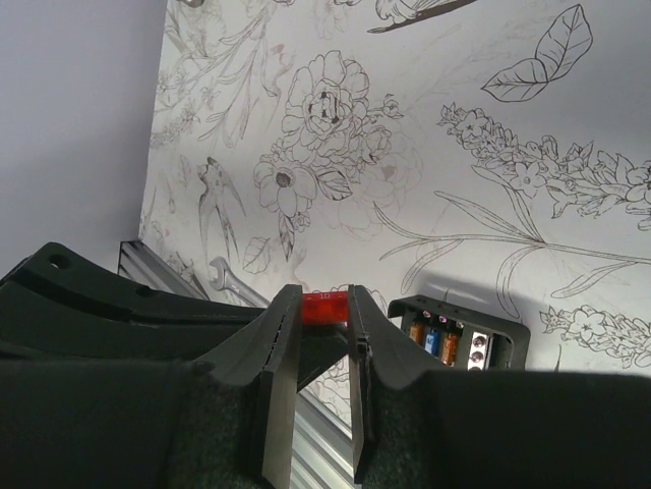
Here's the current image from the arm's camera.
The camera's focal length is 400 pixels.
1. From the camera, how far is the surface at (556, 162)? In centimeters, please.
23.9
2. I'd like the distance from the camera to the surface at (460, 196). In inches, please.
11.1
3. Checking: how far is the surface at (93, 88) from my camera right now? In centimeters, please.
56.7
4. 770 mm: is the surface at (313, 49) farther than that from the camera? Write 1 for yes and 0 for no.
0
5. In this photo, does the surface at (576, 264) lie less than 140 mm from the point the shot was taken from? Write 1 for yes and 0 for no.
0
